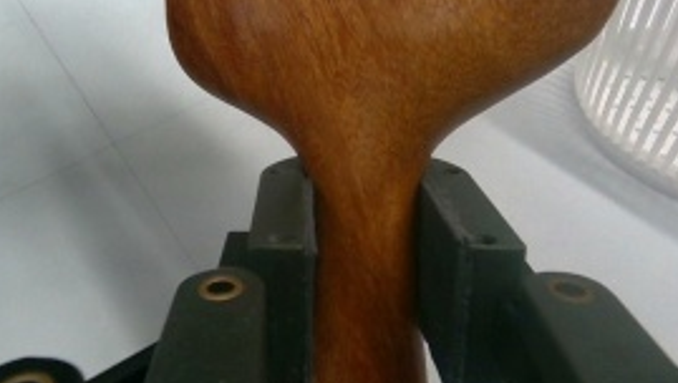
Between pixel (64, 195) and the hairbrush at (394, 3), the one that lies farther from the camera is pixel (64, 195).
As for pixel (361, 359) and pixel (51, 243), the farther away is pixel (51, 243).
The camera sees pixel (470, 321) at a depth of 8 cm.
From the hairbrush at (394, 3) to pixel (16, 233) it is 24 cm.
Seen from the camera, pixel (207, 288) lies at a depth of 7 cm.
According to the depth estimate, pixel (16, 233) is 25 cm from the camera.
